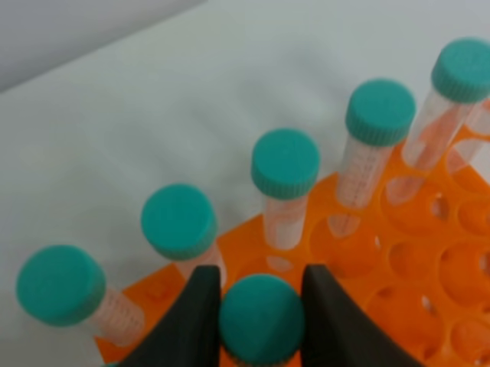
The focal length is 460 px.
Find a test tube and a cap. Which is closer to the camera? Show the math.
Test tube: pixel (63, 290), depth ≈ 12.5 cm
Cap: pixel (261, 321), depth ≈ 10.3 cm
Compare the depths: 10.3 < 12.5
Closer to the camera: cap
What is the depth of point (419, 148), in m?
0.21
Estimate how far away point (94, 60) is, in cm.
33.7
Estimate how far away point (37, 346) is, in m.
0.25
